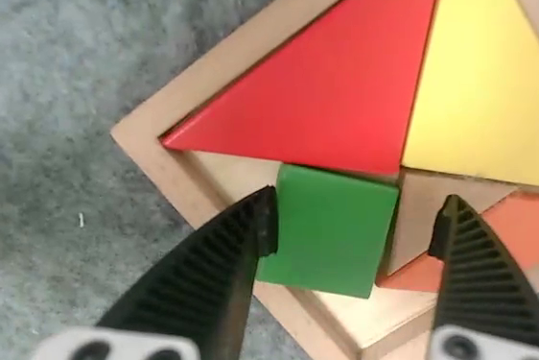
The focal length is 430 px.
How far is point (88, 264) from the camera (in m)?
0.146
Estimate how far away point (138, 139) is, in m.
0.126
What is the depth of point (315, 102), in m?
0.125
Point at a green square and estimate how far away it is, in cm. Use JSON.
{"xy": [332, 228], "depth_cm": 12.9}
